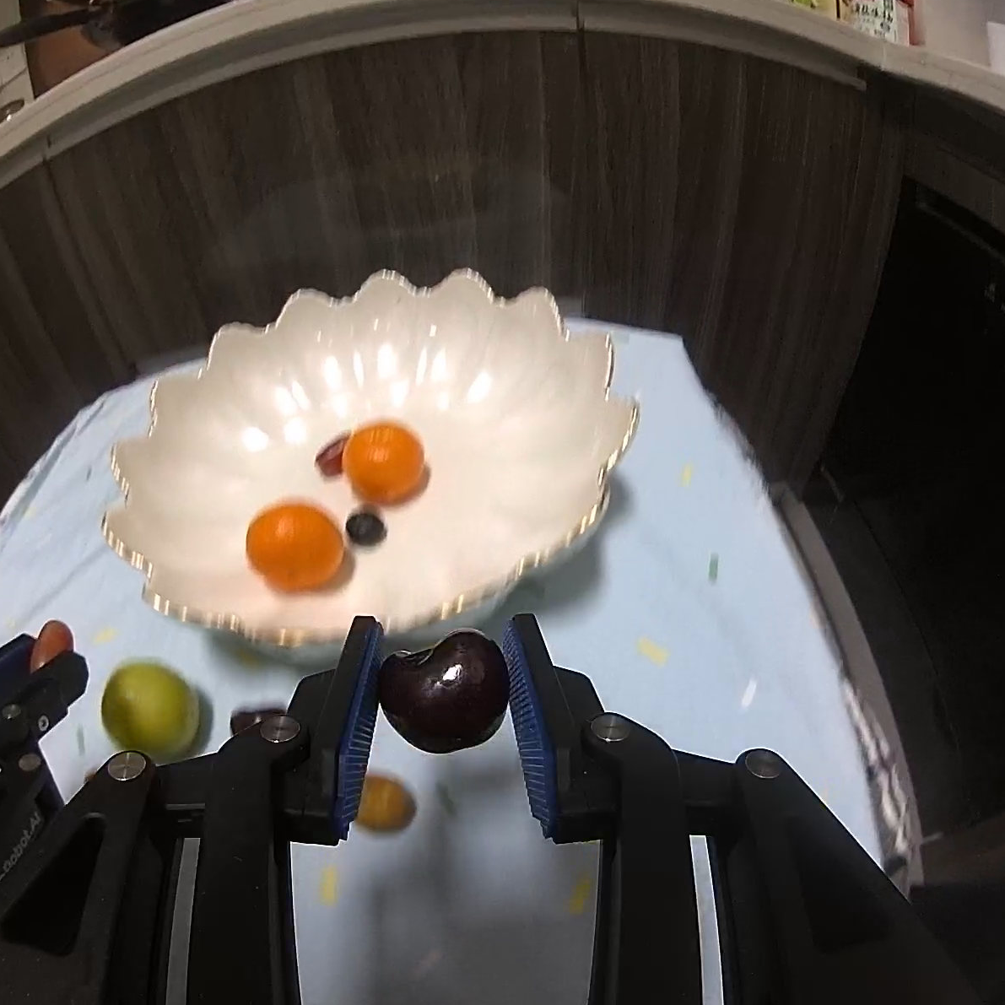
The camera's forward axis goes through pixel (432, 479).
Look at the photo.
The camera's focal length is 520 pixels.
[request] Output the position of the dark cherry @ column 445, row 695 relative to the camera: x, y, z in cm, axes x right, y down, z forward.
[reply] (0.1, 4.1, 10.1)
